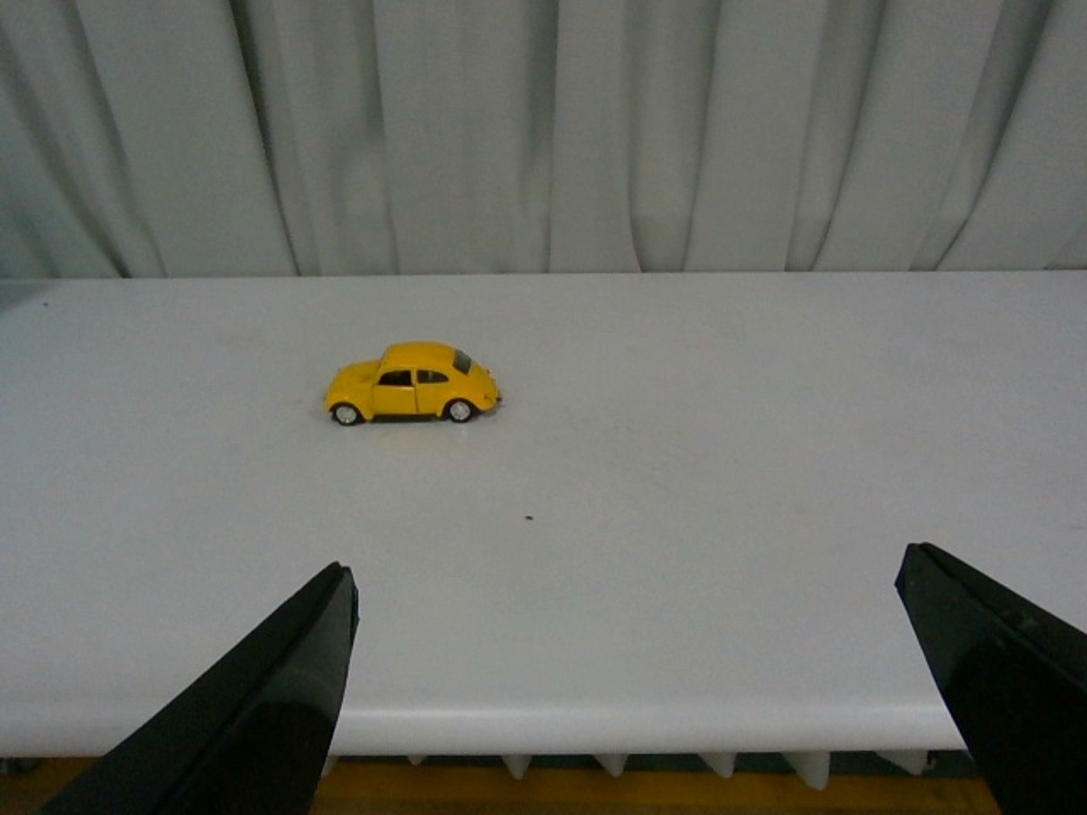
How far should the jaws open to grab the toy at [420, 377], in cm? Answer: 5.1cm
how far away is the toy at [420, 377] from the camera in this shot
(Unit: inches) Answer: 18.1in
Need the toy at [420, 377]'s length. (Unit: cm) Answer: 11.4cm
